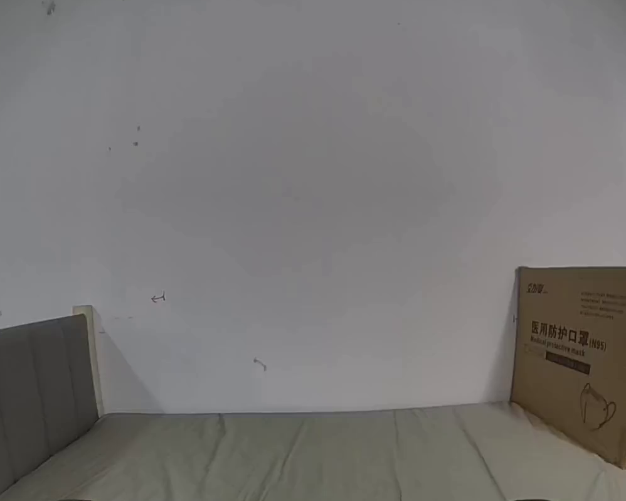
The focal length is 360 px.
Query: Figure out whether point x=87, y=405 or point x=497, y=85 is nearer the camera. Tell me briefly.
Result: It looks like point x=87, y=405 is nearer.
Query: dist point x=366, y=368 to point x=99, y=406? Round it. Tell me briefly.
Result: roughly 93 cm
Query: Tell me the distance from the viewpoint to point x=366, y=368. Round it. Tell me briefly.
Result: Its depth is about 111 cm.
